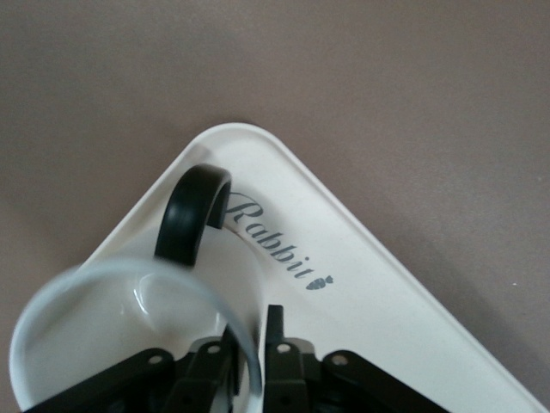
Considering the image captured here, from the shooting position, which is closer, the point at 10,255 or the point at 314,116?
the point at 314,116

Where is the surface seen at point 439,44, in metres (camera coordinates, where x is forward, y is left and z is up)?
(0.173, -0.085, 0.087)

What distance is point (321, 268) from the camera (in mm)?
201

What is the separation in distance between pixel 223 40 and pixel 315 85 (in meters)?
0.055

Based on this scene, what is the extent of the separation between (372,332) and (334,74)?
0.156 m

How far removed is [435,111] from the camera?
180 millimetres

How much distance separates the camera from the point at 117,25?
6.99 inches

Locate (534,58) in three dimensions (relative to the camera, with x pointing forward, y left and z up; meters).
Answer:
(0.172, -0.133, 0.079)

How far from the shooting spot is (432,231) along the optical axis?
0.195 metres

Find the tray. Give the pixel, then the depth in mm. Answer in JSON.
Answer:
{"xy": [378, 293], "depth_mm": 203}

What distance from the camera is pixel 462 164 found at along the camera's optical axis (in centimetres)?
18.6

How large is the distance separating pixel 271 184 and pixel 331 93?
0.059 m

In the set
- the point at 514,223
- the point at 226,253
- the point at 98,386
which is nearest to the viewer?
the point at 98,386

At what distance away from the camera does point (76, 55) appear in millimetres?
182

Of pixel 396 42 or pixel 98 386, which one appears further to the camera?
pixel 396 42

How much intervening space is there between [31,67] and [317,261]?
0.643ft

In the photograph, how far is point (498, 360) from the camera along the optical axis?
21.3 centimetres

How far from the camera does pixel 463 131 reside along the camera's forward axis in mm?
182

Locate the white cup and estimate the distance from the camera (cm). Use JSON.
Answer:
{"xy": [94, 343], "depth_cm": 17.6}
